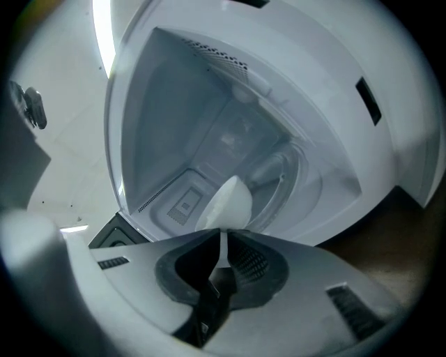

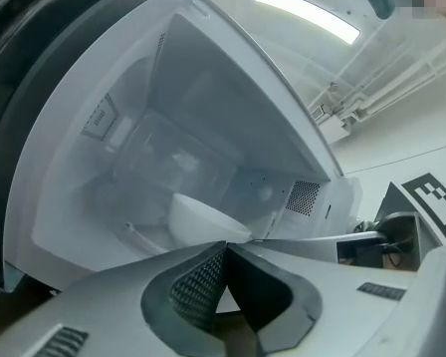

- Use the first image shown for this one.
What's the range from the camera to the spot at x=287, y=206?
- Somewhere near 10.1 centimeters.
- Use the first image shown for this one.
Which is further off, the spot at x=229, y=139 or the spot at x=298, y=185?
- That's the spot at x=229, y=139.
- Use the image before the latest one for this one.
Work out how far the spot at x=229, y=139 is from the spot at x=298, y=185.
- Close to 24.8 centimeters.
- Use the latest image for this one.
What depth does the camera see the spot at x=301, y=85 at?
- Around 234.3 centimeters.
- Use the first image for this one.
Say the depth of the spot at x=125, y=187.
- Around 11.4 centimeters.
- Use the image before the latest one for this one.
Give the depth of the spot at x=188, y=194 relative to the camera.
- Looks like 32.5 centimeters.
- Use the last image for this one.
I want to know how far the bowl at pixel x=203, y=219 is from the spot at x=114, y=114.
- Roughly 20.7 centimeters.
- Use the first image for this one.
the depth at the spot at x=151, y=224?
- Estimated at 18.5 centimeters.
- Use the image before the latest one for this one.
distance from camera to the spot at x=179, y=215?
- 26.3 centimeters, roughly.
